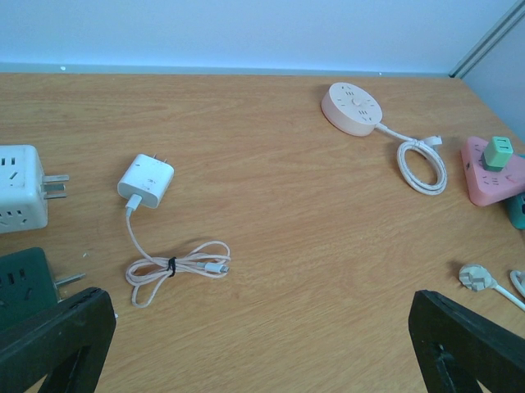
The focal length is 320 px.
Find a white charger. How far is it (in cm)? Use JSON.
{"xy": [146, 180], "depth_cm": 31.8}
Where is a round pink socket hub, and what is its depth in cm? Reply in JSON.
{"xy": [352, 108], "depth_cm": 51.8}
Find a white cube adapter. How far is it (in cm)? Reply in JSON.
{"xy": [18, 188], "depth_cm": 24.2}
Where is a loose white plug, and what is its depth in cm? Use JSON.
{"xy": [475, 276], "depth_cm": 40.4}
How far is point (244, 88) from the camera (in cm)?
50.0
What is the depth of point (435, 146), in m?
0.577
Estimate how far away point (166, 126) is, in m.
0.404
